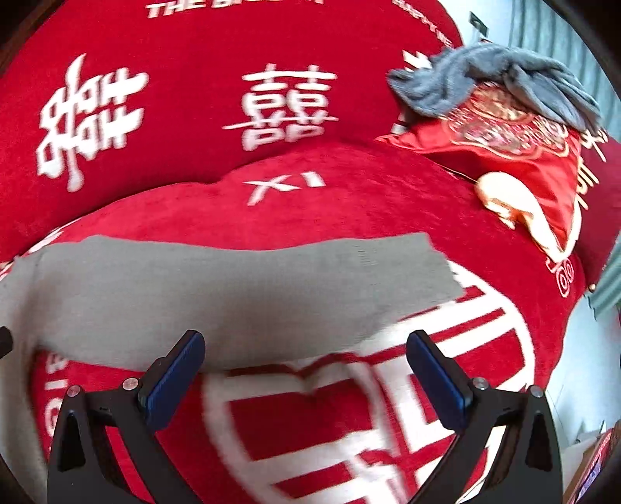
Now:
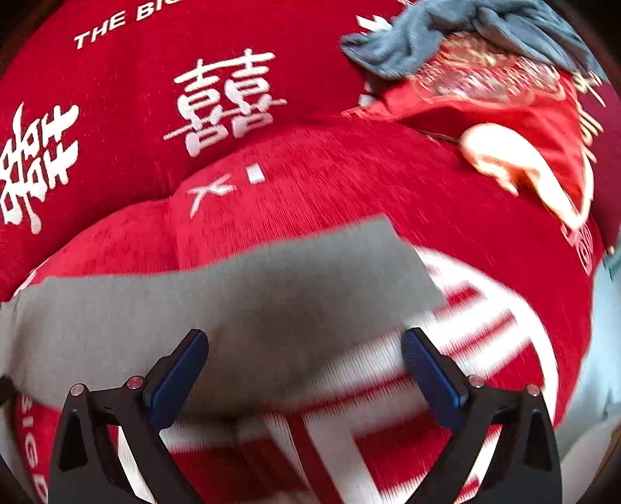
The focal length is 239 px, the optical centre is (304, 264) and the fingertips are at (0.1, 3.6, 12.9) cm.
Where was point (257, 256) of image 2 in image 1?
[332, 247]
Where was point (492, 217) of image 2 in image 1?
[494, 244]
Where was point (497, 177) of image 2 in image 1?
[500, 215]
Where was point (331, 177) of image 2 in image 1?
[379, 195]
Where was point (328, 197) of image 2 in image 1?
[379, 210]
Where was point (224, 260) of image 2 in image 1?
[300, 247]
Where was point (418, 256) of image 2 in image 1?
[446, 263]
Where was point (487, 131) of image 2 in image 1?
[498, 177]
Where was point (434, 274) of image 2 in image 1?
[457, 276]
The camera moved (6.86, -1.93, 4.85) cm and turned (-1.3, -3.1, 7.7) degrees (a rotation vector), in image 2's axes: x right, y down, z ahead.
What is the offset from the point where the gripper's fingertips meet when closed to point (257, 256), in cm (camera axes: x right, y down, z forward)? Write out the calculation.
Match in image 1: (332, 247)
Lens distortion: small
With the camera's turn undone = (332, 247) rotated by (1.3, 3.1, -7.7) degrees = (342, 237)
Shift in x = 342 - 257 = 85 px
Pixels from centre = 342 - 304 = 38 px
Depth = (focal length * move right - pixels from centre * move ahead) / shift = (239 * 6.86 - 38 * 4.85) / 85 = (1639.54 - 184.3) / 85 = 1455.24 / 85 = 17.1 cm
Right of the camera = (x - centre x) * depth / focal length = (257 - 304) * 17.1 / 239 = -3.4 cm
Down from the camera = (y - centre y) * depth / focal length = (256 - 264) * 17.1 / 239 = -0.6 cm
Offset = (right, down, depth) - fingertips = (-3.4, -0.6, 17.1) - (0.1, 3.6, 12.9) = (-3.5, -4.2, 4.2) cm
Is that point where the fingertips would close? no
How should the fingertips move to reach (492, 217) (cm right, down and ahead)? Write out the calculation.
Match in image 1: (494, 244)
Lens distortion: too large to triangulate
Depth by eye: about 14.9 cm
Right of the camera: about 15.5 cm
Down from the camera: about -3.9 cm
Offset = (right, down, depth) - fingertips = (15.5, -3.9, 14.9) - (0.1, 3.6, 12.9) = (15.4, -7.5, 2.0) cm
Is that point where the fingertips would close? no
